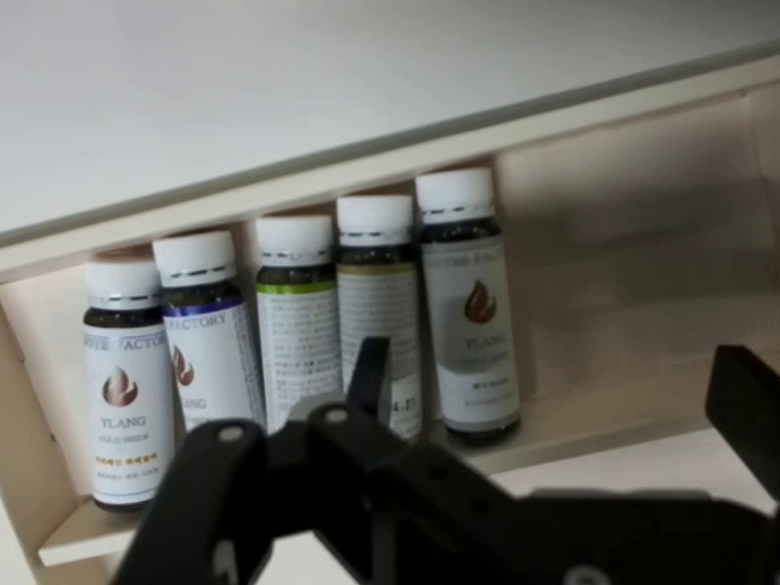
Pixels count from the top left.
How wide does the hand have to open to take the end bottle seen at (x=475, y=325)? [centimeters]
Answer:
2.4
